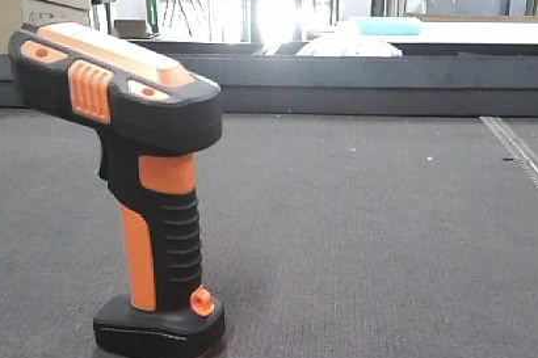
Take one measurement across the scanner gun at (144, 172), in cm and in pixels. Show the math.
Physical size ~ 18.3 cm
Endpoints: (101, 33), (202, 357)
Size in the image = sqrt((202 - 101)**2 + (357 - 33)**2) = 339 px
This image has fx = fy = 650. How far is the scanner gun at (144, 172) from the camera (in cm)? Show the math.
Distance from the camera = focal length * physical size / size in the image = 650 * 18.3 / 339 = 35.1 cm
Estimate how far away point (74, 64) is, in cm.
31.3
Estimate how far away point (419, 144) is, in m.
0.80
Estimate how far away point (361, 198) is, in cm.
62.5
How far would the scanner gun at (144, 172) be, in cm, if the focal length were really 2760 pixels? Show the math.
Distance from the camera = focal length * physical size / size in the image = 2760 * 18.3 / 339 = 149.0 cm
